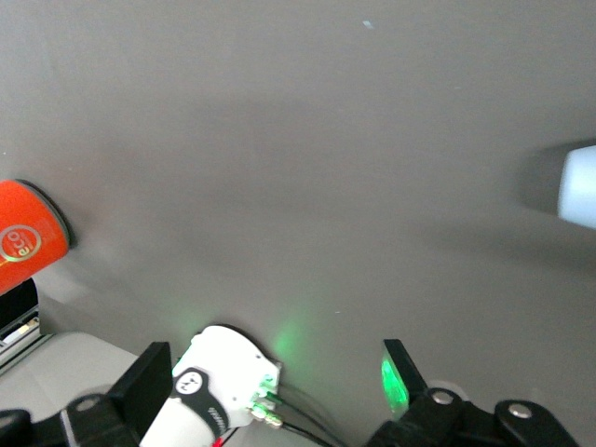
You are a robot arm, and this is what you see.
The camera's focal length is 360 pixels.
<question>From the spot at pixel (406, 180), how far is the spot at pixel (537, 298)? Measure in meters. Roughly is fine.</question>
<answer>0.18 m.</answer>
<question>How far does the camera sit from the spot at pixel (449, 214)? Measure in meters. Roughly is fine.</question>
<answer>0.36 m.</answer>
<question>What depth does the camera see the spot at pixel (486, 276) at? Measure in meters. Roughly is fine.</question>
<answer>0.37 m.</answer>
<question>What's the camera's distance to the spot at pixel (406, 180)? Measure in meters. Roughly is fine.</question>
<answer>0.36 m.</answer>
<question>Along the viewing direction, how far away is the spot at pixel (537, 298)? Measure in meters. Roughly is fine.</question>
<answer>0.36 m.</answer>
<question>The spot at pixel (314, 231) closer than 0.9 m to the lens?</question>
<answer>Yes.</answer>
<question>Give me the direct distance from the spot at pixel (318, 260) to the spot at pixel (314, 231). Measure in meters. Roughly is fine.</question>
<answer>0.04 m.</answer>
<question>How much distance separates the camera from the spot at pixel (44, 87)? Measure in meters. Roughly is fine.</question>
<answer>0.53 m.</answer>
